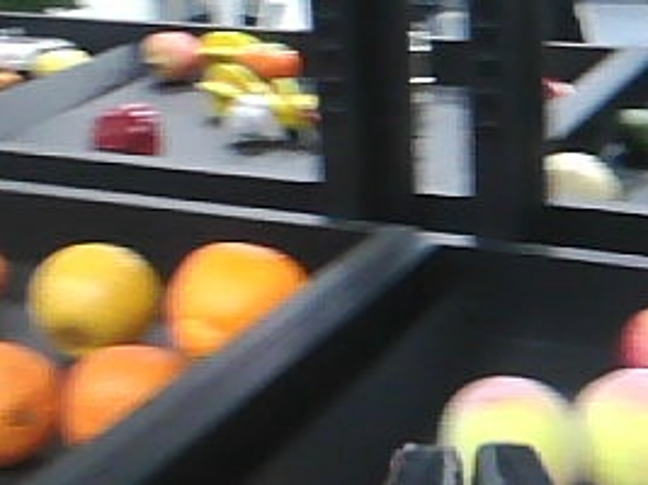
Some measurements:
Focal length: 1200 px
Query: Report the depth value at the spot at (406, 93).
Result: 97.3 cm or so.
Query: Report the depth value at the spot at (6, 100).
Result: 159.3 cm or so.
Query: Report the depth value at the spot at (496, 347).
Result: 88.6 cm or so.
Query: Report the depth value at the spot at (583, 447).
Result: 66.6 cm or so.
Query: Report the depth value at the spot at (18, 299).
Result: 102.3 cm or so.
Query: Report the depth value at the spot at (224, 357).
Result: 72.2 cm or so.
